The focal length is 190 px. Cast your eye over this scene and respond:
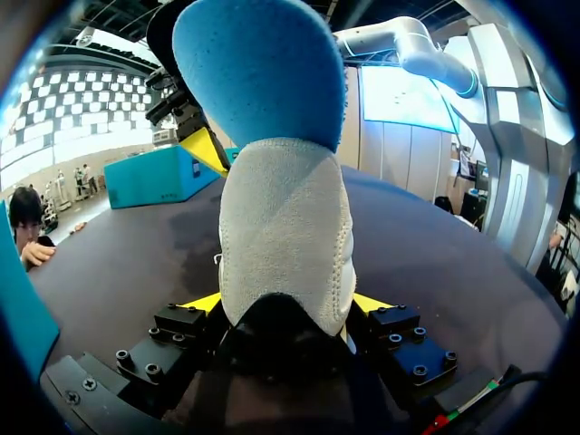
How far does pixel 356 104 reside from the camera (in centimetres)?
180.1

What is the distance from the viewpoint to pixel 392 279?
0.168 m

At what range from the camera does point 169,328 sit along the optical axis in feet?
0.198

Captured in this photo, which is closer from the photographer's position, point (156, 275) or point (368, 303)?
point (368, 303)

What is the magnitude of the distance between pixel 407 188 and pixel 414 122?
3.515 ft

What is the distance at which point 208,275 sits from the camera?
0.181 m

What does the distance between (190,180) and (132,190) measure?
0.596 feet

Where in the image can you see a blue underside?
(263, 73)

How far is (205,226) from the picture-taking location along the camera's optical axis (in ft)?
0.973

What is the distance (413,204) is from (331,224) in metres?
0.442

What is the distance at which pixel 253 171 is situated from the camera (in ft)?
0.231

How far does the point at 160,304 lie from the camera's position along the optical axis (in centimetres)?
13.5

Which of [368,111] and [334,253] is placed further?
[368,111]

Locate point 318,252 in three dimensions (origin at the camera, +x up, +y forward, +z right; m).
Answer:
(-0.011, 0.070, 0.011)

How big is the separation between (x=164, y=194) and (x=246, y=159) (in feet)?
1.501

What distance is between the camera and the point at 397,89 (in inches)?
53.15

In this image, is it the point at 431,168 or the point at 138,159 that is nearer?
the point at 138,159

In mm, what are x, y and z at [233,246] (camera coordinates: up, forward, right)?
(-9, 72, -22)
